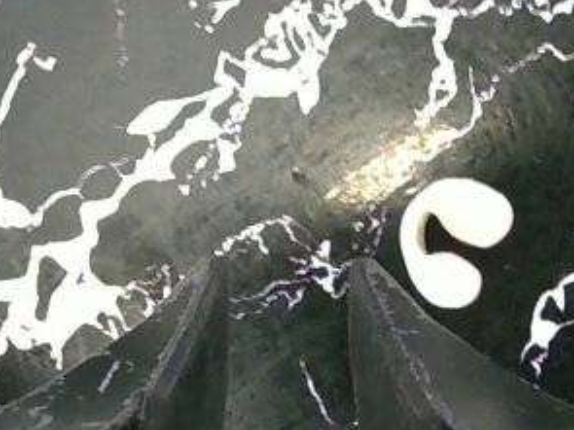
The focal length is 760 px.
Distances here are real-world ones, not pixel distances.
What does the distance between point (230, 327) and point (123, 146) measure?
5.6cm

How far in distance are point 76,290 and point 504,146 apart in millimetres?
117

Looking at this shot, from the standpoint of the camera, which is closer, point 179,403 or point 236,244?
point 179,403

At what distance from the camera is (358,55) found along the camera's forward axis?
184 mm

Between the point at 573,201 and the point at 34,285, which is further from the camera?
the point at 34,285

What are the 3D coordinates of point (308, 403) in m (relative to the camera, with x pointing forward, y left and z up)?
(0.183, -0.005, -0.044)

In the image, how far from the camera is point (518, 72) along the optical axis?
171 mm

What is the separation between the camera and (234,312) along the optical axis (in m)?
0.190

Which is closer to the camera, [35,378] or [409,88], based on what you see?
[409,88]

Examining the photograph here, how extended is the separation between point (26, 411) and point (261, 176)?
0.118m

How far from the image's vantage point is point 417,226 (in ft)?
0.568

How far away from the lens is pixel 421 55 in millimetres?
179

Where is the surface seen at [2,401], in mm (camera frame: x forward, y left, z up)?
(212, 78, -51)

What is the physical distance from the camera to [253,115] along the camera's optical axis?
0.192 m

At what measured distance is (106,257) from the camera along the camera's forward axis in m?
0.203

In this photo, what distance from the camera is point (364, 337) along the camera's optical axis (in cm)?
11.4

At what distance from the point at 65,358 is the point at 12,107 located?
0.072 metres

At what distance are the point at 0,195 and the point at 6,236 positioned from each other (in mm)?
12

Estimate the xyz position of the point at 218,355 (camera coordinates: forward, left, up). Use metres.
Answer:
(0.135, 0.012, -0.024)

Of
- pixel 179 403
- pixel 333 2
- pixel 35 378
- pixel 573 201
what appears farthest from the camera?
pixel 35 378

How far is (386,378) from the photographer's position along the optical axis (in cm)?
8.9

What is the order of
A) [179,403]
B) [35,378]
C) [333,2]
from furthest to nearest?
1. [35,378]
2. [333,2]
3. [179,403]
